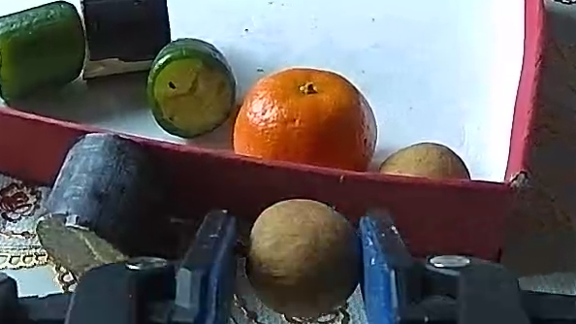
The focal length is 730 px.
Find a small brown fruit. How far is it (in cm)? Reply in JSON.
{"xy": [304, 265], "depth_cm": 12.2}
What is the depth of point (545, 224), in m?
0.217
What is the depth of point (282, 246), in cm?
12.4
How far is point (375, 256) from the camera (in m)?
0.110
